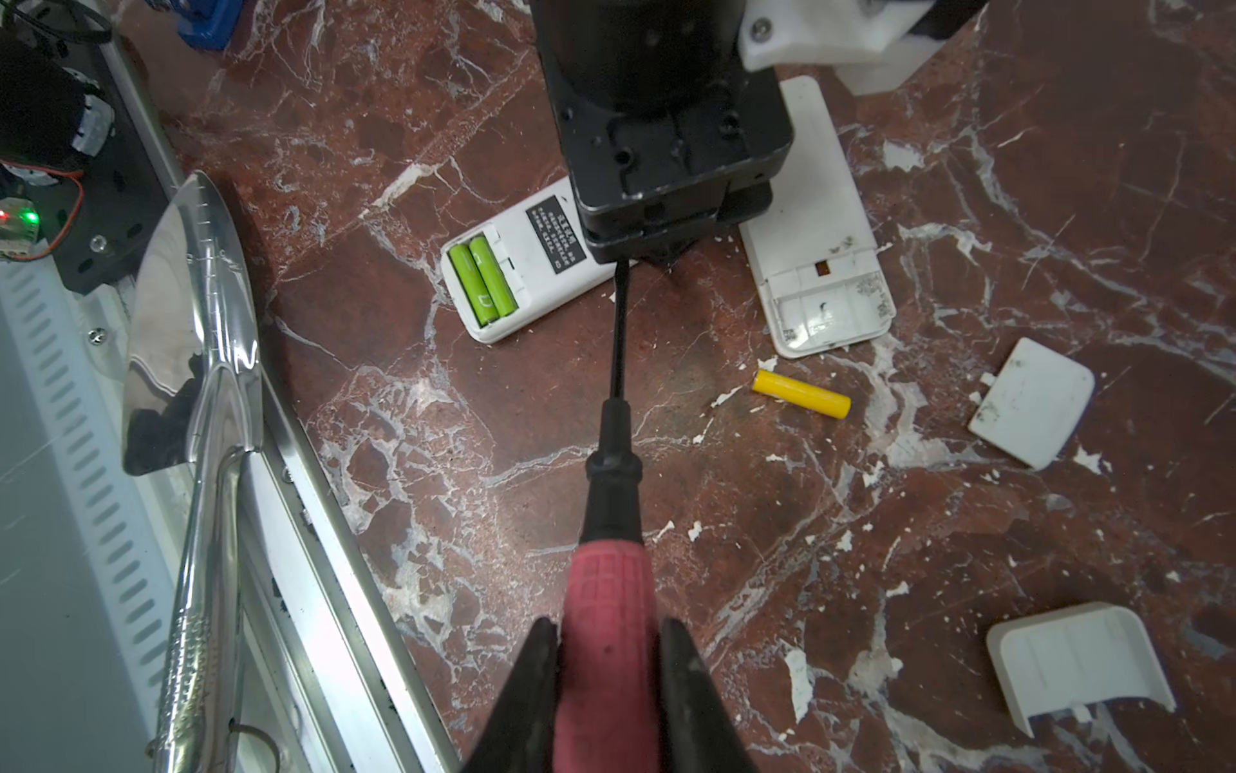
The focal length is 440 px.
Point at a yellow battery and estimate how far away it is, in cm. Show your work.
Pixel: (821, 400)
Edges: (755, 378), (849, 410)
Apparent size = √((849 - 755)² + (410 - 378)²) = 99 px
Actual size ≈ 4.4 cm
Depth = focal length · actual size / apparent size = 440 · 4.4 / 99 = 19.6 cm
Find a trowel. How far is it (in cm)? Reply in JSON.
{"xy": [195, 374], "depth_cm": 23.9}
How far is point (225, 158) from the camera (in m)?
0.271
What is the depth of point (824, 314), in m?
0.206
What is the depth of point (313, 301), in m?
0.249
